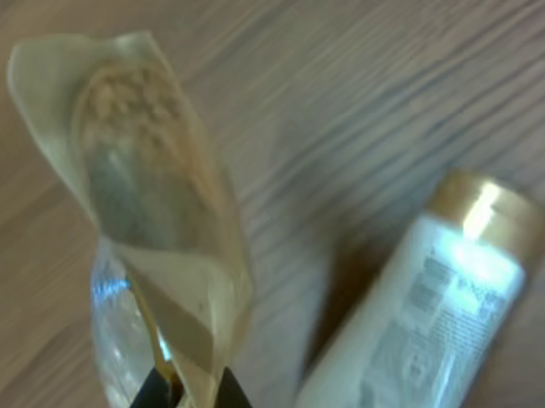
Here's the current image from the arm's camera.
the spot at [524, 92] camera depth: 27.8 cm.
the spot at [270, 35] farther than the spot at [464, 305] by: 9.2 cm.
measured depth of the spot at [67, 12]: 38.9 cm.
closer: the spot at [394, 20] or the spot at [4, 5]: The spot at [394, 20].
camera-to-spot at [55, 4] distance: 39.4 cm.
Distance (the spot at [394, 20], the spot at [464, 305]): 15.7 cm.
